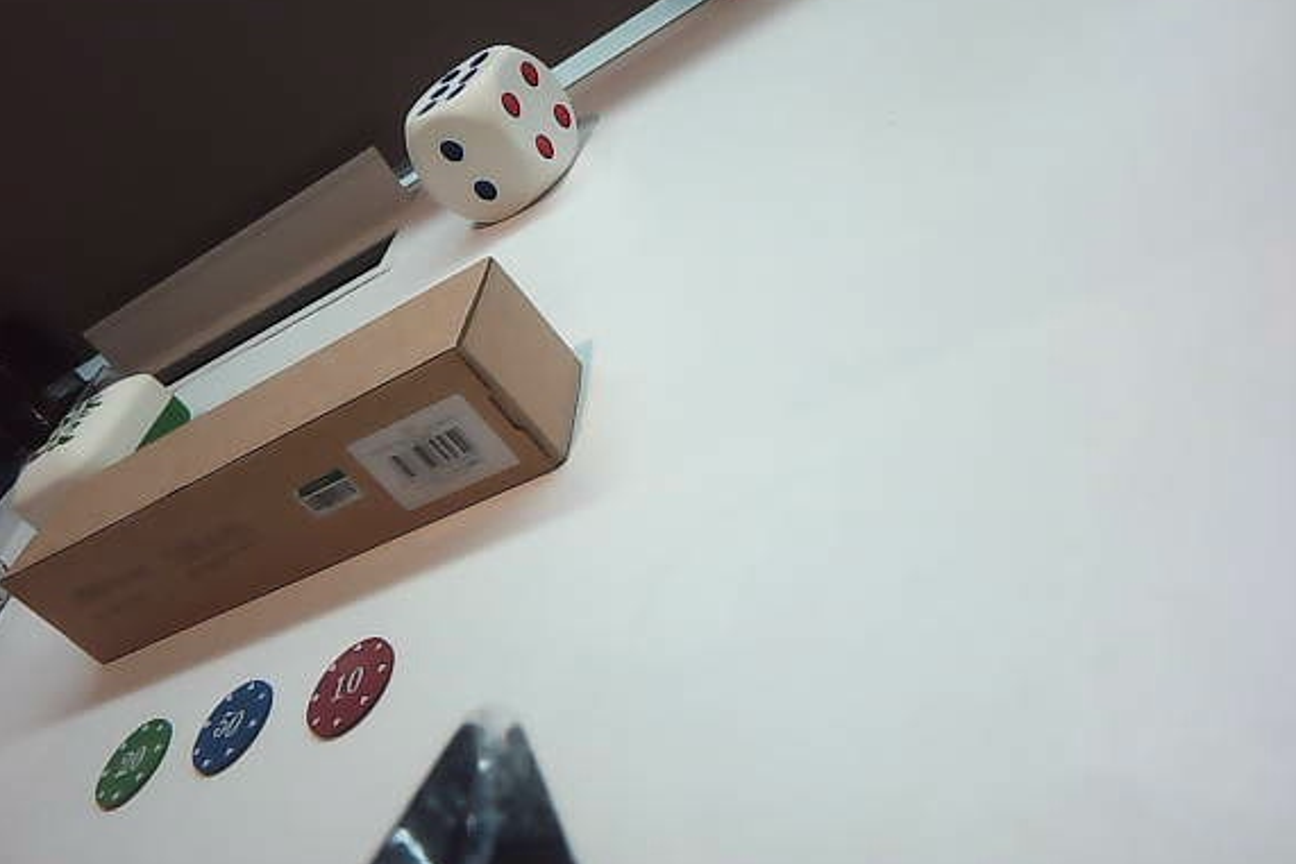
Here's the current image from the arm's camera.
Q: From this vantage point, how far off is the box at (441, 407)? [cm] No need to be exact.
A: I'd say 39 cm.
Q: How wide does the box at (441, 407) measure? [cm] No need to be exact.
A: 9 cm, roughly.
